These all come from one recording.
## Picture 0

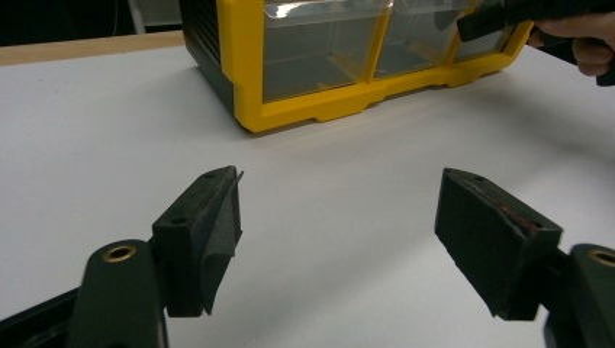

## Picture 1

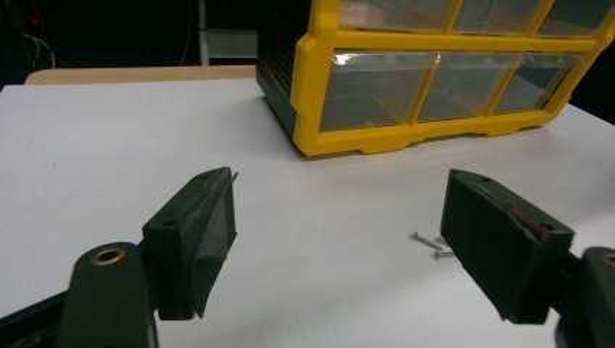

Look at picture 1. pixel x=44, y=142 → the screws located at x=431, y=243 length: 340 mm.
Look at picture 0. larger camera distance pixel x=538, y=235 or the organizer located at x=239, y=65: The organizer located at x=239, y=65.
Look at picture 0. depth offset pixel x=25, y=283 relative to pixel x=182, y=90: -146 mm.
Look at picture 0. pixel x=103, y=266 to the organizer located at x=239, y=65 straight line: 176 mm.
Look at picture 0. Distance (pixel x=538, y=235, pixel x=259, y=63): 196 mm.
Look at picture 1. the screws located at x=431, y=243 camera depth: 248 mm.
